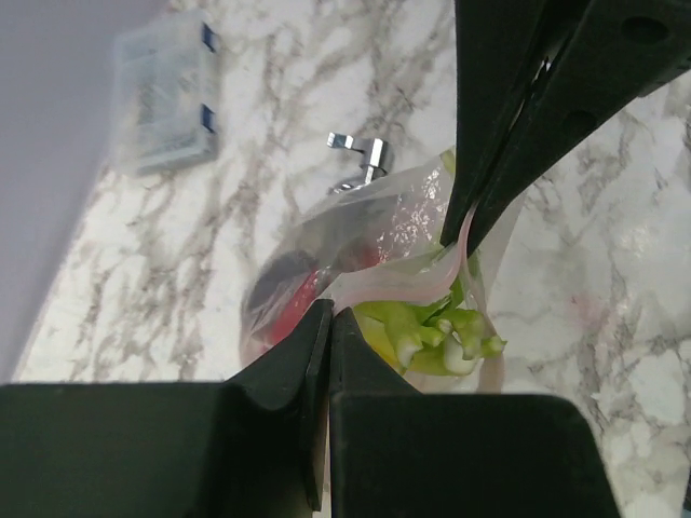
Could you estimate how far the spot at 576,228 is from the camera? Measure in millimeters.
Looks like 390 mm.

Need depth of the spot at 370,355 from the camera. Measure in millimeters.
It's about 97 mm away.

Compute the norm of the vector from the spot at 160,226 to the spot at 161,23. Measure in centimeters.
~27.0 cm

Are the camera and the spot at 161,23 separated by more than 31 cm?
Yep

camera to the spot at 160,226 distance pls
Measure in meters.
Roughly 0.527 m.

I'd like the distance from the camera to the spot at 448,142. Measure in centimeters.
Estimated at 44.3 cm.

